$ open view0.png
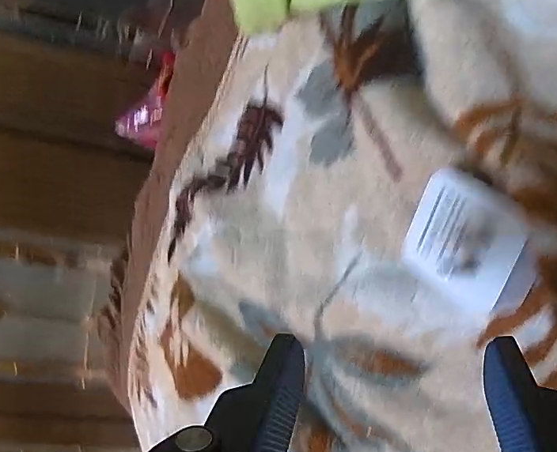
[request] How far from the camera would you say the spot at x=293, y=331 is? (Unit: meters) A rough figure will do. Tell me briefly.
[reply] It's about 0.27 meters away.
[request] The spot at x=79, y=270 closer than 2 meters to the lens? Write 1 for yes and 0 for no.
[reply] 1
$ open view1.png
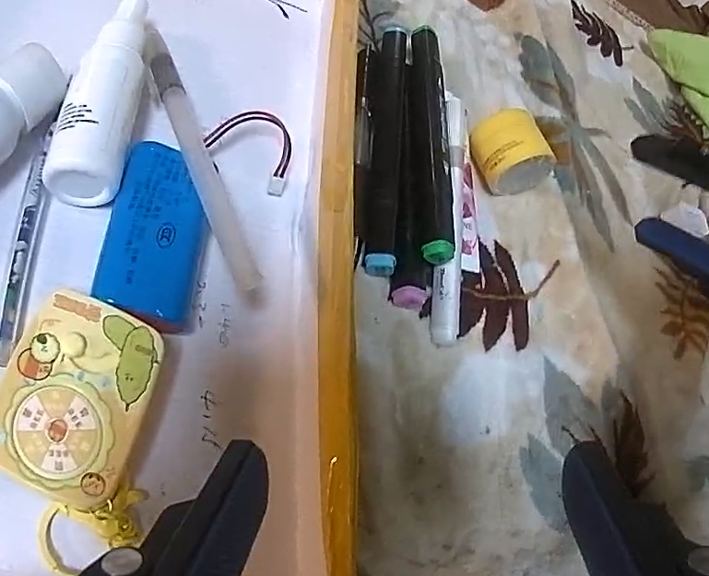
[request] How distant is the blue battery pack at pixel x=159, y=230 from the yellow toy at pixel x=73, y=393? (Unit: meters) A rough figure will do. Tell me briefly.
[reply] Around 0.06 meters.
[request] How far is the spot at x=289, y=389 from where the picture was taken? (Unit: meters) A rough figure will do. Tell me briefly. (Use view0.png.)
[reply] The depth is 0.10 meters.
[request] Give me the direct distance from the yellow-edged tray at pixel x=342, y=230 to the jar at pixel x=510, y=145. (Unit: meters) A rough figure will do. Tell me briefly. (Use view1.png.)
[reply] Around 0.12 meters, point to point.
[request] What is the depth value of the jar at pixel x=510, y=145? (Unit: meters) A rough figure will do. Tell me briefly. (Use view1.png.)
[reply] Its depth is about 0.27 meters.
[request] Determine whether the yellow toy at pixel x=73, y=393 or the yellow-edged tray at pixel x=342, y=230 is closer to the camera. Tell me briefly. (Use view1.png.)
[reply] Going with the yellow toy.
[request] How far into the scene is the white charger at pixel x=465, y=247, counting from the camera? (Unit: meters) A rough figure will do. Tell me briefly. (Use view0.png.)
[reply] Close to 0.16 meters.
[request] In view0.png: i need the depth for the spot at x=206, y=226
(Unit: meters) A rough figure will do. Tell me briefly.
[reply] It's roughly 0.36 meters from the lens.
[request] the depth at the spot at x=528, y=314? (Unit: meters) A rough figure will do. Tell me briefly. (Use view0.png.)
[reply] Its depth is about 0.15 meters.
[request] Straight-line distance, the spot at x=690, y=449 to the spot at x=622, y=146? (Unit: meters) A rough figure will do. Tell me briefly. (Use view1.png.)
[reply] My estimate is 0.23 meters.
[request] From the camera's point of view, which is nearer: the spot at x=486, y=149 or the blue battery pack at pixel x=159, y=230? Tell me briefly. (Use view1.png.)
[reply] The blue battery pack at pixel x=159, y=230, by the look of it.
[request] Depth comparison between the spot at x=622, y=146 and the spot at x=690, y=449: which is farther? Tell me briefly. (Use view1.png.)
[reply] The spot at x=622, y=146, by depth.
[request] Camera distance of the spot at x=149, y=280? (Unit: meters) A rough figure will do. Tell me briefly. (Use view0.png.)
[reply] Roughly 0.53 meters.
